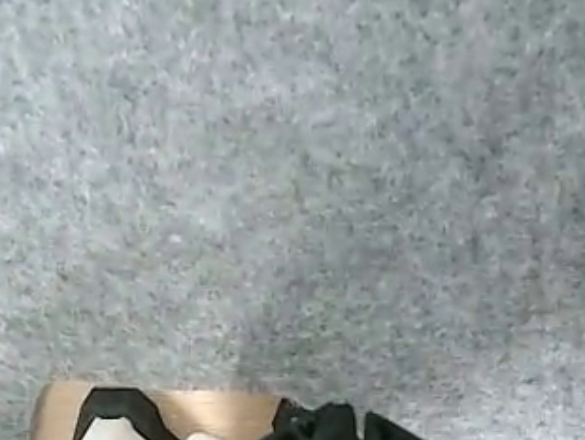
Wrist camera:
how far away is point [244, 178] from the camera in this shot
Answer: around 18.6 cm
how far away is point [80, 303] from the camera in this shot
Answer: around 21.6 cm
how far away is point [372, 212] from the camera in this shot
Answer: around 18.2 cm
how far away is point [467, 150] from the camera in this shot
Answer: around 17.1 cm
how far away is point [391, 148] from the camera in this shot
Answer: around 17.4 cm
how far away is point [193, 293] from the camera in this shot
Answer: around 20.4 cm
